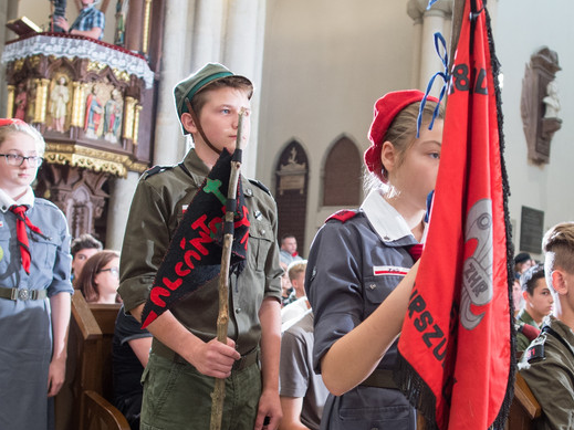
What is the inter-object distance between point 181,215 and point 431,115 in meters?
0.77

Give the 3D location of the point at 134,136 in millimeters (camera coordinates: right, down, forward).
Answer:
(-1312, -677, 6760)

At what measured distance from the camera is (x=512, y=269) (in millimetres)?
1199

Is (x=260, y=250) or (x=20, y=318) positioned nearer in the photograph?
(x=260, y=250)

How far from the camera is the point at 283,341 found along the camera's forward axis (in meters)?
2.25

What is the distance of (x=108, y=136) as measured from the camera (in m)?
6.50

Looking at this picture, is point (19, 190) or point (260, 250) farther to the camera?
point (19, 190)

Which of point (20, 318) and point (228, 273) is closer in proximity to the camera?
point (228, 273)

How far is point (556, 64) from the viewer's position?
11.0 m

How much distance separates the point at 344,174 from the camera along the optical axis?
12.2 meters

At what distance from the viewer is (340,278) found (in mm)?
1355

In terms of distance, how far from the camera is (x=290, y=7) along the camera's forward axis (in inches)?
532

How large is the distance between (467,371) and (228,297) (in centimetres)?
78

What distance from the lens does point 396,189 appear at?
4.63ft

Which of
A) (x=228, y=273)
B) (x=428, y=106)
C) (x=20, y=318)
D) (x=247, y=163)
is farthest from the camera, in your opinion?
(x=247, y=163)

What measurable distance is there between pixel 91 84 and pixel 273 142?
722 centimetres

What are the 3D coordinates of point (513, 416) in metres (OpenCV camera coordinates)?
(0.59, 0.53, 1.87)

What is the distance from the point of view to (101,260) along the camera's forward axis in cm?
371

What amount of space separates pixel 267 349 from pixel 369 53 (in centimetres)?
1074

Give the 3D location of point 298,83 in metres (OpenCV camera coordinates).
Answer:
(0.22, -2.28, 13.20)

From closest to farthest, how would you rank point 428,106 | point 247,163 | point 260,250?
point 428,106, point 260,250, point 247,163

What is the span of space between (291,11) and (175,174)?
12.1 meters

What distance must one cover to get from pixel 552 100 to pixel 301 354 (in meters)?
9.64
